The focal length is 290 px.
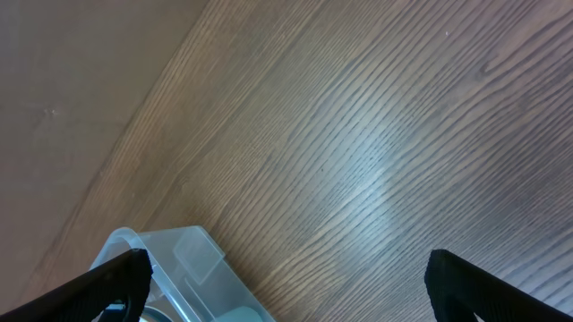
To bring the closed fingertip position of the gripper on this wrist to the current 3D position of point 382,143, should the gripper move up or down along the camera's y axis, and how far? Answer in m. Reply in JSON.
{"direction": "up", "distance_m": 0.055}

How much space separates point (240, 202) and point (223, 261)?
96 millimetres

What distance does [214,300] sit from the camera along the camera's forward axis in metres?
0.36

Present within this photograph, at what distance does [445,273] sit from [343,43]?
0.34 meters

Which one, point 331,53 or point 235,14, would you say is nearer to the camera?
point 331,53

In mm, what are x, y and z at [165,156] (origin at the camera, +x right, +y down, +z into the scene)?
(-203, -5, 496)

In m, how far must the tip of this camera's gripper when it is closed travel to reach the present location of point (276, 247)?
0.33

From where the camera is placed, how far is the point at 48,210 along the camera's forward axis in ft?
1.85

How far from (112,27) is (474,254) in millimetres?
537

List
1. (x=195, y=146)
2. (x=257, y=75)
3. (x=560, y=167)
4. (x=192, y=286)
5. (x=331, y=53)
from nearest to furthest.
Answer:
(x=560, y=167) → (x=192, y=286) → (x=331, y=53) → (x=257, y=75) → (x=195, y=146)

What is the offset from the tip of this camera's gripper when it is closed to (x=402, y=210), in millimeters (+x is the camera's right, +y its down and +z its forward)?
(140, 25, 246)

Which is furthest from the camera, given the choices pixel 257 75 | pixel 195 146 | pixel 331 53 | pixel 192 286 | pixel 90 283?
pixel 195 146

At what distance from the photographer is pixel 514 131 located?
298 millimetres

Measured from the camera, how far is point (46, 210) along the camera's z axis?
0.56 m

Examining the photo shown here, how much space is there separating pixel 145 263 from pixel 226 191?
0.35m

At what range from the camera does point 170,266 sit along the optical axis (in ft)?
1.15

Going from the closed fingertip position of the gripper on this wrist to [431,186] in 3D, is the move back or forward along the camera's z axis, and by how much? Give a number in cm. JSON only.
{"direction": "forward", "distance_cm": 23.4}

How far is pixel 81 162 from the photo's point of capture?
20.89 inches

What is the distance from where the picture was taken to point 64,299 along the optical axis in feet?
0.21

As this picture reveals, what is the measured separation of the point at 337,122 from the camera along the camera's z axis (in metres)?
0.37

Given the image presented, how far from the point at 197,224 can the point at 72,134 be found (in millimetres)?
258

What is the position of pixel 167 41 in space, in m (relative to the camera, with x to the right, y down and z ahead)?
(-0.188, -0.192, 0.469)

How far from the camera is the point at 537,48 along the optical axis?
0.954 ft

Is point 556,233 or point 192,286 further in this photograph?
point 192,286

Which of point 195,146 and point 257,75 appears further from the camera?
point 195,146

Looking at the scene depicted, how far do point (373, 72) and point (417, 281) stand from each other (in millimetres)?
253

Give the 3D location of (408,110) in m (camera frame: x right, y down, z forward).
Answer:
(0.146, -0.058, 0.340)
